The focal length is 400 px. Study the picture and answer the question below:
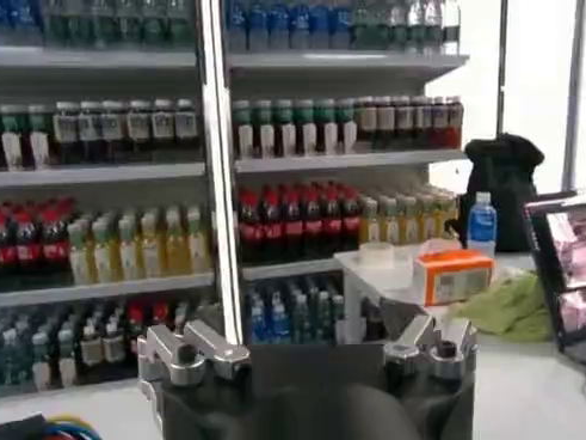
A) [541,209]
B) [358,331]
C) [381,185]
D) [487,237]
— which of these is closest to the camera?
[541,209]

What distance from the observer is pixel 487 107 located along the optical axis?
2.040 meters

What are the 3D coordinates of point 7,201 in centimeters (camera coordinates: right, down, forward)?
(-103.5, -6.7, 142.6)

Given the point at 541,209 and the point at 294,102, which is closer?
the point at 541,209

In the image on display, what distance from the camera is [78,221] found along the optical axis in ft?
4.141

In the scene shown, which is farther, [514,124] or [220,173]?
[514,124]

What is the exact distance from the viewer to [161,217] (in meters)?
1.348

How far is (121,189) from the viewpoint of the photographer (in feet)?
5.065

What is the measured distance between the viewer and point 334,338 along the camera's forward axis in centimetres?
144.3

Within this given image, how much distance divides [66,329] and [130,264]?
316 millimetres

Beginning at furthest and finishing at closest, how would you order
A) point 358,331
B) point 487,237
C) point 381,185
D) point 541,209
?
point 381,185 > point 358,331 > point 487,237 > point 541,209

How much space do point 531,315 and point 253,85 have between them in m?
1.271

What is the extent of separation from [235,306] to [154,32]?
893 mm

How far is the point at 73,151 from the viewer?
123.0 centimetres

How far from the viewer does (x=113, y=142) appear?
4.097 ft

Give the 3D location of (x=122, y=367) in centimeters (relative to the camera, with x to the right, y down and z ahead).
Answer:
(-56.2, 48.4, 128.6)

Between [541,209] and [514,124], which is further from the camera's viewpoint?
[514,124]

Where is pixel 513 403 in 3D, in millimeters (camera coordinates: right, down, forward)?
(279, 231, 488)

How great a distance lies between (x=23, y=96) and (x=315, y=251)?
1.195 m

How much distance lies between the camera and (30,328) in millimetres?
1275

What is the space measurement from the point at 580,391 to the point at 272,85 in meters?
1.398

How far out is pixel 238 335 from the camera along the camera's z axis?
122.2 centimetres

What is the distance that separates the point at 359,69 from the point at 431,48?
0.967 feet
